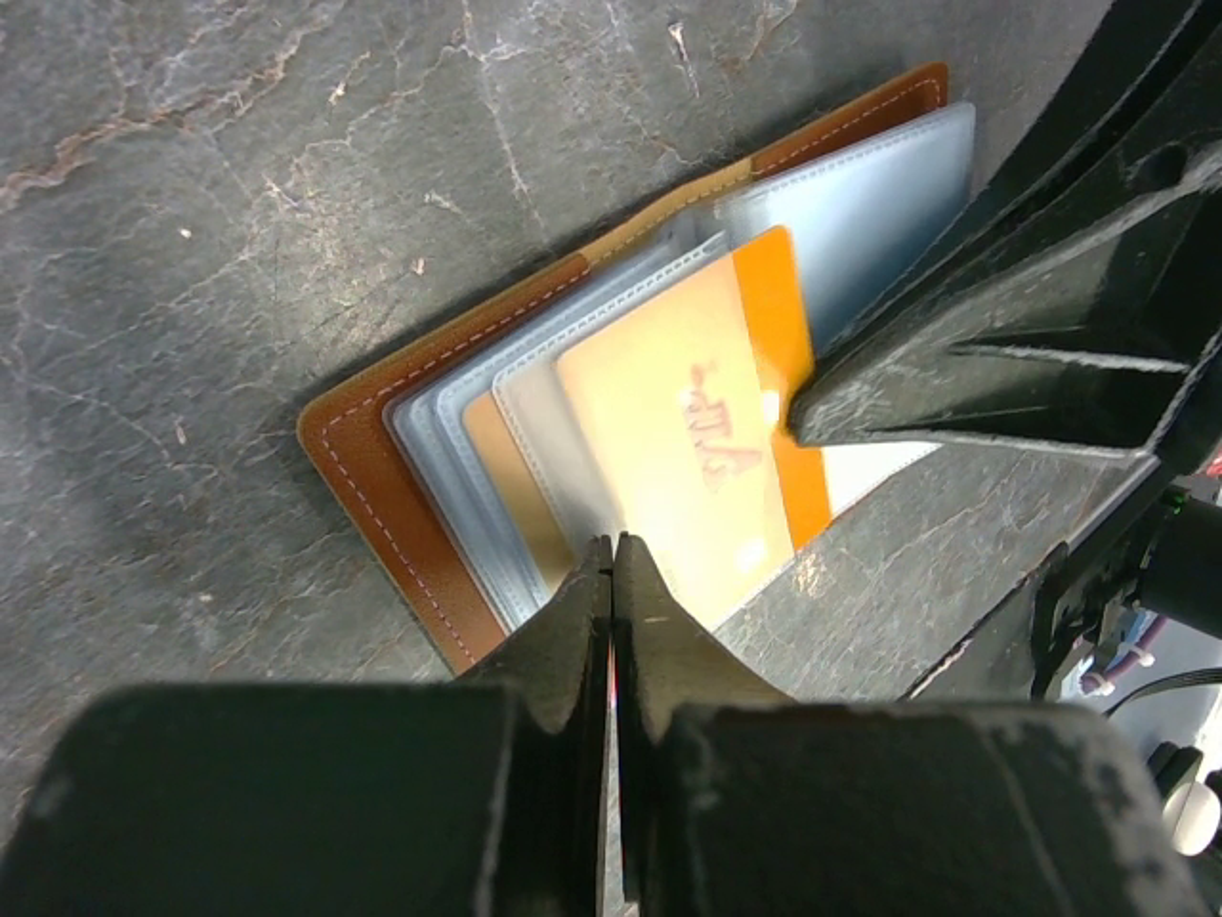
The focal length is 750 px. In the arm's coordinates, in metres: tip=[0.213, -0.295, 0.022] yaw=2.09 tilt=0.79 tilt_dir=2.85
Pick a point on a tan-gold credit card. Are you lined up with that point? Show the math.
Tan-gold credit card: at (667, 421)
Spot straight below the gripper: (570, 532)
Offset right in the picture: about 0.014 m
Offset up in the picture: about 0.027 m
Picture right, in the arm's axes = (cos(yaw), sin(yaw)) = (cos(2.09), sin(2.09)) = (-0.496, 0.868)
Picture up, in the arm's axes = (-sin(yaw), cos(yaw)) = (-0.868, -0.496)
Move = offset right * picture right + offset up * picture up = 0.014 * (-0.496, 0.868) + 0.027 * (-0.868, -0.496) = (-0.030, -0.001) m
New position = tip + move = (0.213, -0.295) + (-0.030, -0.001) = (0.183, -0.296) m
Distance to move = sqrt((-0.030)^2 + (-0.001)^2) = 0.030 m
Lined up (within 0.02 m)? 0.030 >= 0.02, so no
